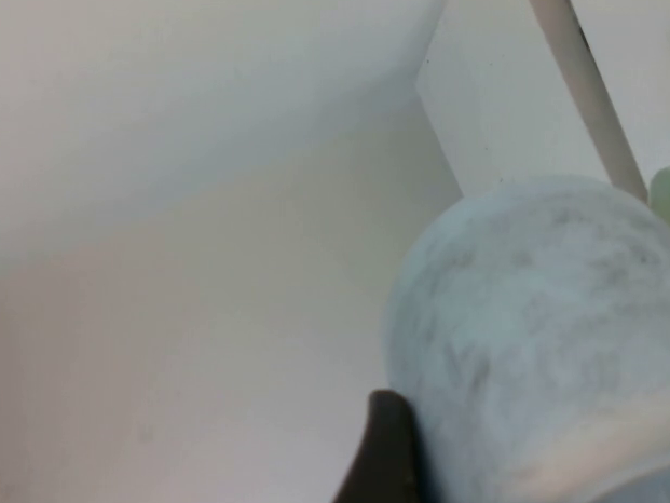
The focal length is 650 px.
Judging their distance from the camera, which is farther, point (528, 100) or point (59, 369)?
point (59, 369)

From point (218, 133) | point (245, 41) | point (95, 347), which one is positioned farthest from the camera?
point (95, 347)

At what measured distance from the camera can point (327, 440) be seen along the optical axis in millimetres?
1273

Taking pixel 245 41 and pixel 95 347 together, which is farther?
pixel 95 347

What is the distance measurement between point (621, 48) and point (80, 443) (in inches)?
42.12

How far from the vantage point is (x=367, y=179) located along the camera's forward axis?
1.312 meters

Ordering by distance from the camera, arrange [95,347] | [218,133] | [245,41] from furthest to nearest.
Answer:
[95,347]
[218,133]
[245,41]

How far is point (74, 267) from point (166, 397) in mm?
290

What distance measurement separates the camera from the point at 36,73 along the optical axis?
62.5cm

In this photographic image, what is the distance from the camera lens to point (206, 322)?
1.235m

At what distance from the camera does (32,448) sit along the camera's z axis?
3.848 feet

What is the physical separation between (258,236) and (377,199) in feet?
0.825

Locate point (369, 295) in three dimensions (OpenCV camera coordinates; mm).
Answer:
(69, 88, 1309)

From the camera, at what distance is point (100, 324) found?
3.918 ft

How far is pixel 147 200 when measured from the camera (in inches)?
44.48

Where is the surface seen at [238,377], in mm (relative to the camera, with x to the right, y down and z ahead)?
(-183, 240, 1243)

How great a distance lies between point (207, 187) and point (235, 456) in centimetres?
50.6

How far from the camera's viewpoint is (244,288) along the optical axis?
1254 millimetres

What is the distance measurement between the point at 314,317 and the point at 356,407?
197mm

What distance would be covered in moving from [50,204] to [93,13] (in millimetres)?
446

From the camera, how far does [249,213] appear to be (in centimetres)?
126.4

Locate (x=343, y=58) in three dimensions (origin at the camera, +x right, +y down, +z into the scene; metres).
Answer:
(0.013, -0.280, 0.963)

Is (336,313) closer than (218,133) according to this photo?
No
